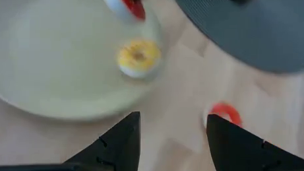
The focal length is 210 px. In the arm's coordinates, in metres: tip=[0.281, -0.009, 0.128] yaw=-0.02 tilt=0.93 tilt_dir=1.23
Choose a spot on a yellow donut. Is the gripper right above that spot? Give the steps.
Yellow donut: at (139, 58)
Going straight down, the gripper lands at: (120, 162)
Gap right in the image ≈ 0.006 m
Gap up in the image ≈ 0.106 m
Image right, in the arm's axes = (cos(yaw), sin(yaw)) = (cos(-0.02), sin(-0.02)) = (1.000, -0.020)
Image up, in the arm's axes = (-sin(yaw), cos(yaw)) = (0.020, 1.000)
Move = gap right × image right + gap up × image up = 0.006 × (1.000, -0.020) + 0.106 × (0.020, 1.000) = (0.008, 0.106) m
New position = tip + move = (0.281, -0.009) + (0.008, 0.106) = (0.289, 0.097) m
Distance to move = √(0.008² + 0.106²) = 0.106 m
Lined up (within 0.02 m)? 0.106 ≥ 0.02, so no
